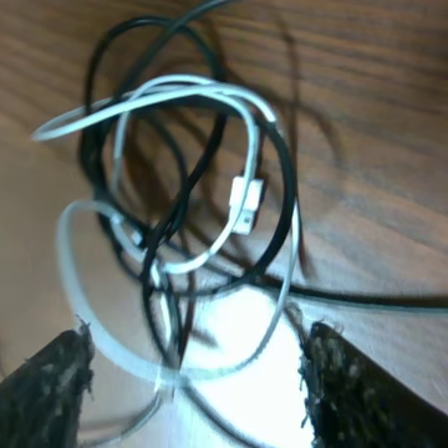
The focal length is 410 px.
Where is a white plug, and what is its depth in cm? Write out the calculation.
Position in the image: (244, 197)
Edge pixels: (239, 233), (247, 189)
Size in pixels = sqrt((247 - 239)^2 + (233 - 189)^2) = 45 px
Physical size ≈ 2.2 cm
Depth = focal length * physical size / size in pixels = 410 * 2.2 / 45 = 20.0 cm
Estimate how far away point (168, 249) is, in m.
0.219
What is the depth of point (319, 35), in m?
0.170
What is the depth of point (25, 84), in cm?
25.2
